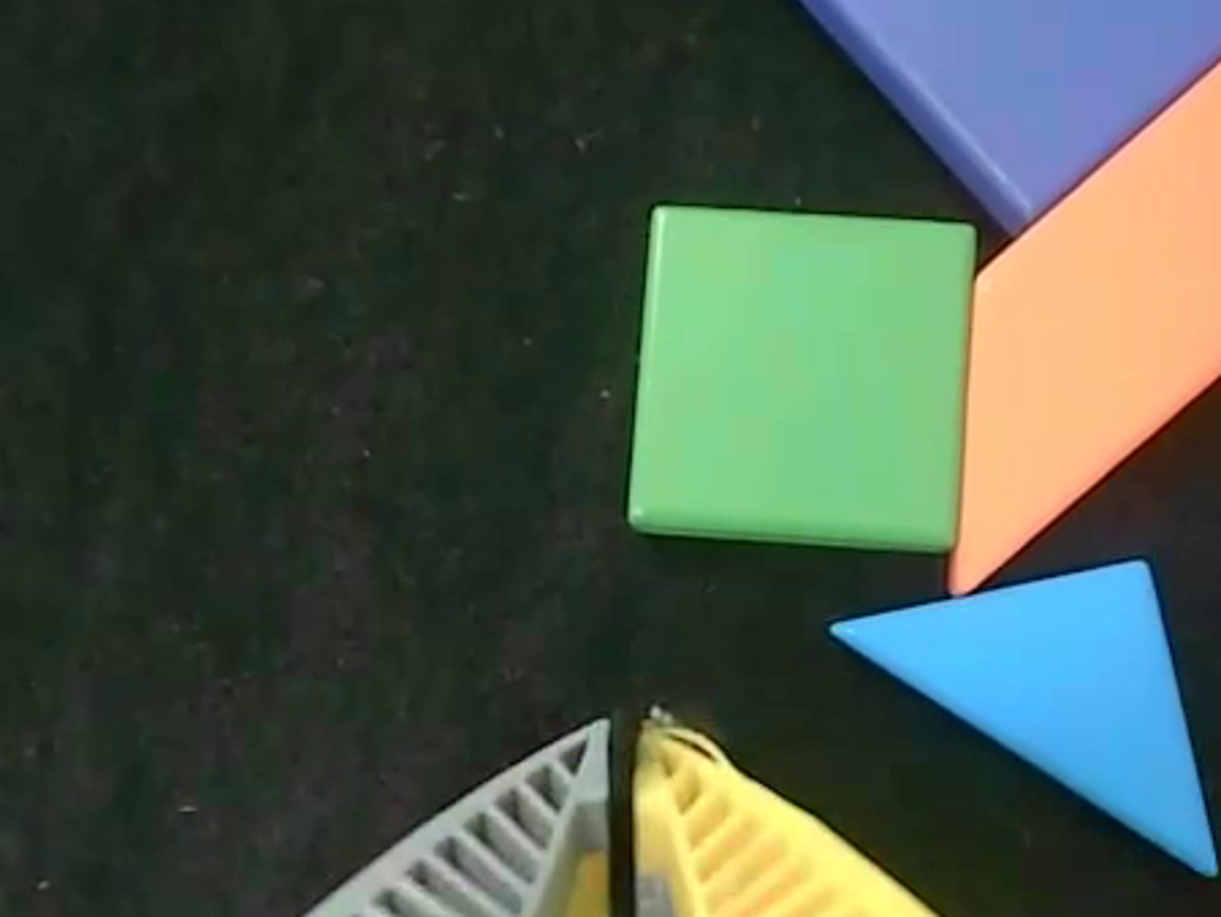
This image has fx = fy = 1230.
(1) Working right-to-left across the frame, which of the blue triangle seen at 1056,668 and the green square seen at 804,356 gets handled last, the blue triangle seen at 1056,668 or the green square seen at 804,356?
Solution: The green square
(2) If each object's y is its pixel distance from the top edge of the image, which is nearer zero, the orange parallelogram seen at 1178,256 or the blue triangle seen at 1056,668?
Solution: The orange parallelogram
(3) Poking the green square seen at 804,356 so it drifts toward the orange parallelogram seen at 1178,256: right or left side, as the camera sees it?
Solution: Left
